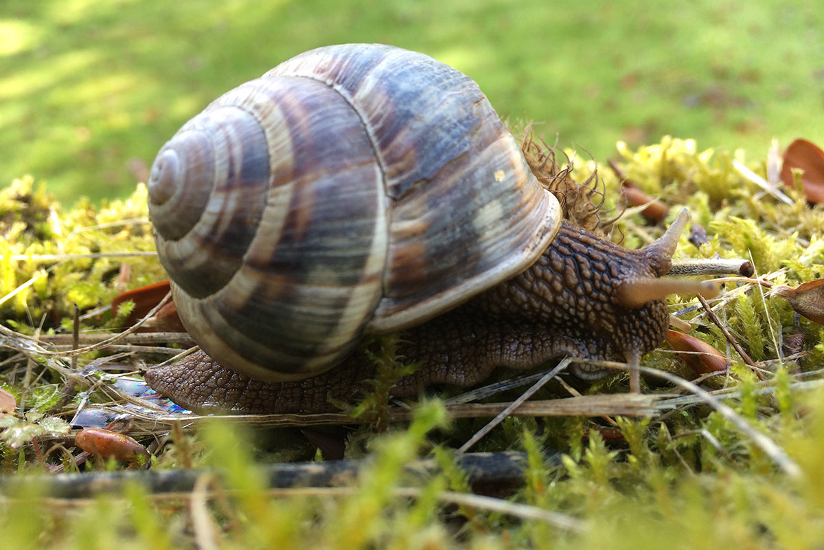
In this image, the depth of the snail shell at pixel (339, 206) is roughly 81 millimeters.
Width-wise, the snail shell at pixel (339, 206) comes in at 38 millimeters.
Measured in 3D, the distance from the fallen leaf at pixel (110, 445) to the snail shell at pixel (339, 206) is 37 millimeters.
The distance from the camera to the twig at pixel (514, 405) is 86 millimeters.
The fallen leaf at pixel (110, 445) has a depth from the camera of 90 millimeters.
